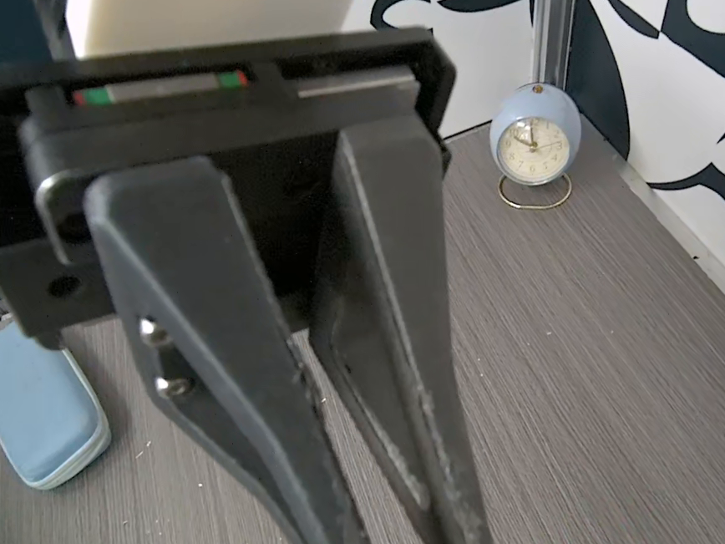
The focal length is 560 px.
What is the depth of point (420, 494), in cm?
11.4
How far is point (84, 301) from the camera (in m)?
0.124
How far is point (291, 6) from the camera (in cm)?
11.3
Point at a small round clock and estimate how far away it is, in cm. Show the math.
Location: (534, 133)
Opposite edges: (491, 145), (578, 145)
Span in the image = 578 - 491 = 87 px
Real span ≈ 8.3 cm
Depth = focal length · real span / span in the image = 560 · 8.3 / 87 = 53.4 cm
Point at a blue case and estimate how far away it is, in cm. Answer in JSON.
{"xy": [33, 394], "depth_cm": 51.2}
